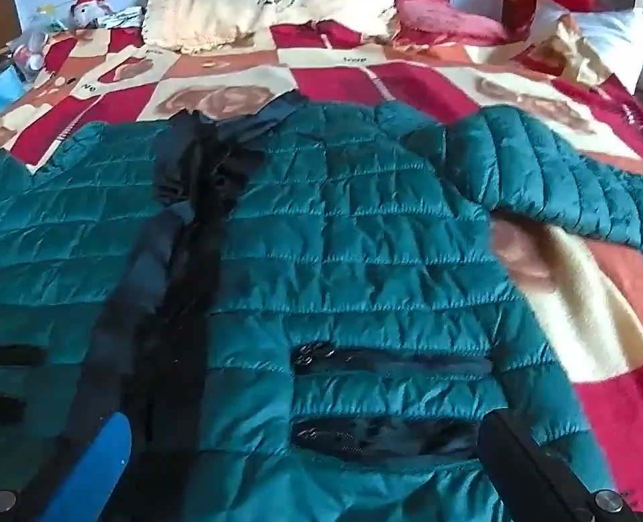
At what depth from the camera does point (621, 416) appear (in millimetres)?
202

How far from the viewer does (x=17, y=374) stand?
199 millimetres

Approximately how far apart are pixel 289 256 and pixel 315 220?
0.04 meters

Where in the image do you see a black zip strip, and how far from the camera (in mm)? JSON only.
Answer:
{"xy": [188, 249], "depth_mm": 281}

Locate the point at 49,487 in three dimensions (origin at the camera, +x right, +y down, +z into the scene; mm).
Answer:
(-54, 44, 60)

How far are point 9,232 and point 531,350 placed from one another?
43.3 cm

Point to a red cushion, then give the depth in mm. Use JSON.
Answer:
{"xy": [435, 13], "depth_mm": 986}

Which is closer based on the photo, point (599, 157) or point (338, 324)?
point (338, 324)

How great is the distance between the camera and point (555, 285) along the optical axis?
0.950 feet

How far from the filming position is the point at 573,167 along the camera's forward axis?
0.35 metres

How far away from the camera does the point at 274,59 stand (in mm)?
928

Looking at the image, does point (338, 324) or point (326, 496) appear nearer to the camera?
point (326, 496)

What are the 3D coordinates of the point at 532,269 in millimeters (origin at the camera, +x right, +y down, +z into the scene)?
(171, 4, 303)

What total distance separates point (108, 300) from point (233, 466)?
0.14 m

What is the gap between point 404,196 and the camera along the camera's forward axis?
1.050ft

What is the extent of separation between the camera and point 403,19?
3.385 ft

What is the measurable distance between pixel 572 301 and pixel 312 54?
35.78 inches

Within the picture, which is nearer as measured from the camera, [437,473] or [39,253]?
[437,473]

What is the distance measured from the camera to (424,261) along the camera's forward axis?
27.4 centimetres
